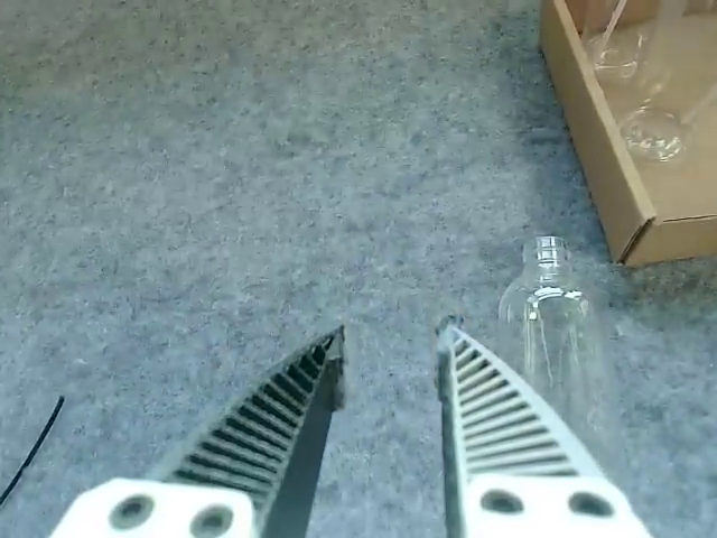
Prompt: What's the camera's distance to point x=404, y=267? Report lengths in cm.
Response: 25.1

Prompt: Check which of point x=193, y=413 and point x=31, y=178 is farther from the camera.
Response: point x=31, y=178

Prompt: Q: distance between point x=193, y=413 and point x=31, y=178? Report lengths in cm.
Response: 19.8

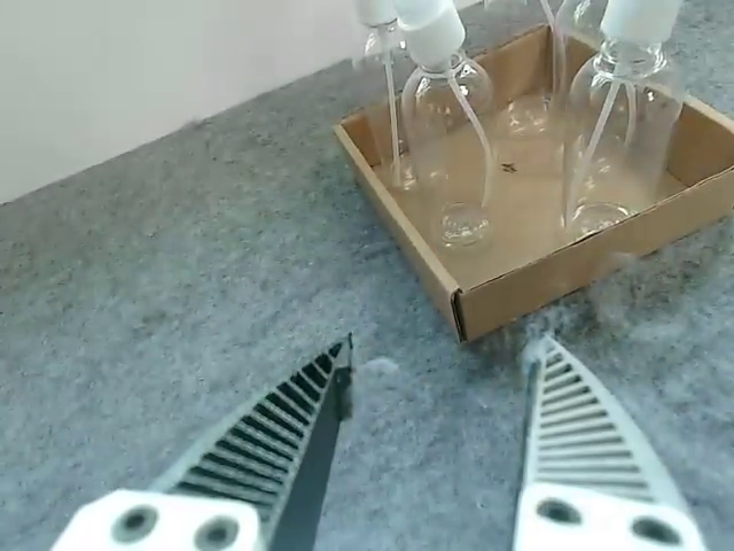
Prompt: What's the camera's distance to point x=697, y=417? Report lengths in cm.
Response: 20.1

Prompt: Check which of point x=197, y=374 and point x=457, y=510 is farther from the camera.
Response: point x=197, y=374

Prompt: Q: distance between point x=697, y=417 and point x=197, y=374? Report lengths in cm.
Response: 22.7

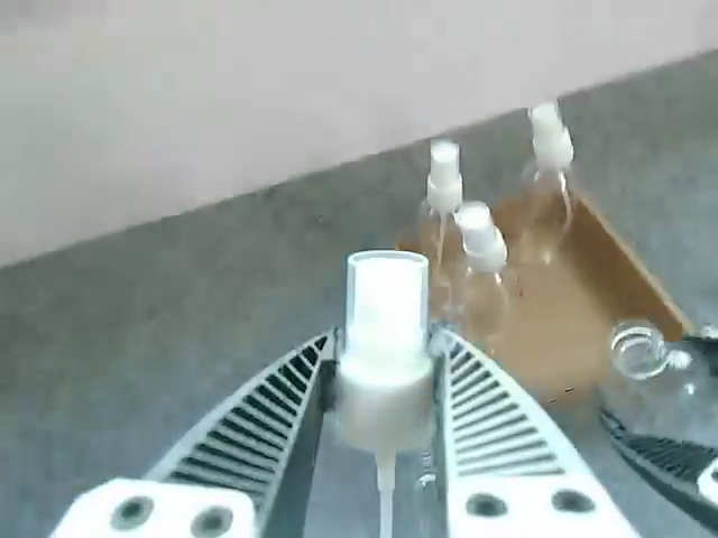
Prompt: What's the camera's distance to point x=285, y=399? Report lengths in cm.
Response: 10.5

Prompt: Check which of point x=577, y=426 and point x=614, y=45 is farther from the camera.
Response: point x=614, y=45

Prompt: Q: distance between point x=466, y=404 and point x=285, y=399? Report lengths in cm.
Response: 3.7

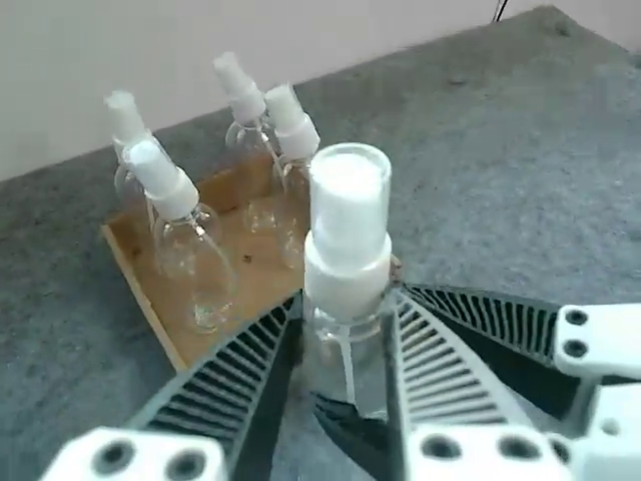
Prompt: What's the camera's distance to point x=259, y=290? Report lengths in cm.
Response: 33.0

Prompt: Check which of point x=594, y=24 and point x=100, y=98 is farther from the camera.
Response: point x=594, y=24

Prompt: Q: distance between point x=47, y=248 and point x=259, y=290? Report lengths in cm.
Response: 17.3

